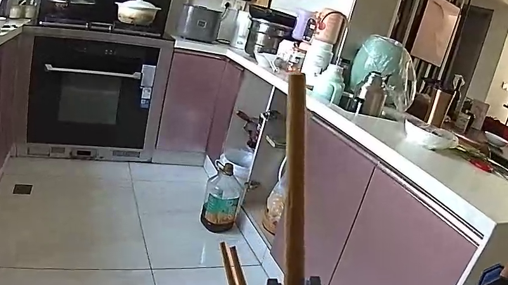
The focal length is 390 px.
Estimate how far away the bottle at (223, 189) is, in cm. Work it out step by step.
Actual size ≈ 36.0 cm
Edges: (215, 231), (229, 162)
Size in pixels = √((229 - 215)² + (231 - 162)²) = 70 px
Distance from the camera = focal length · actual size / size in pixels = 390 · 36.0 / 70 = 200.6 cm
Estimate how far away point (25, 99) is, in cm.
183.6
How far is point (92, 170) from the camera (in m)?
2.122
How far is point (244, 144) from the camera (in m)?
2.061
